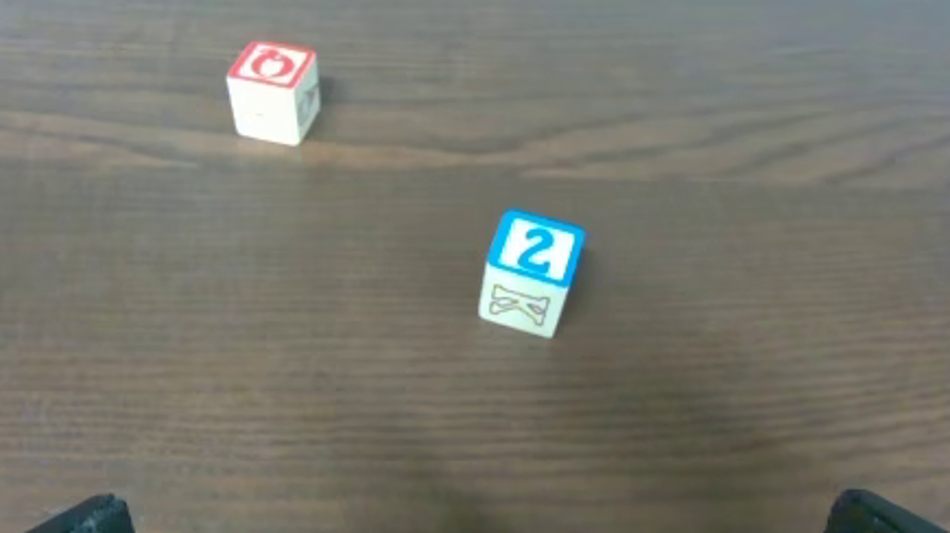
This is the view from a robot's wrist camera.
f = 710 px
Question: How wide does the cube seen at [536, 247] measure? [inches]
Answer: 1.1 inches.

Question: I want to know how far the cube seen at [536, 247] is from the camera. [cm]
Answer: 24.6 centimetres.

